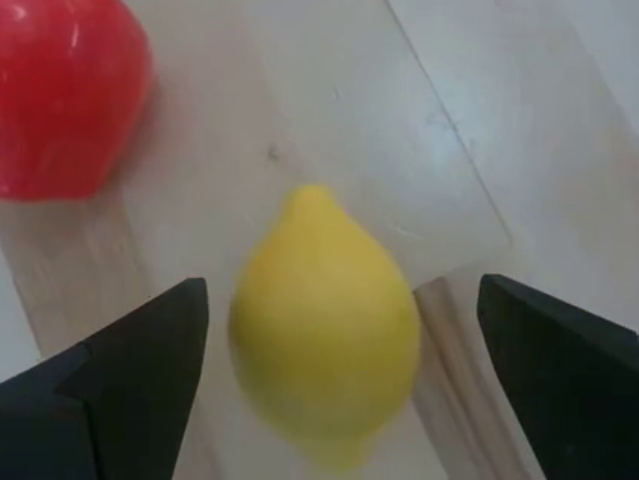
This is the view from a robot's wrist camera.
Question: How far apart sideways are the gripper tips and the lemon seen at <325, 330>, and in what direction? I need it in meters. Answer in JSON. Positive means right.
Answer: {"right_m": -0.005}

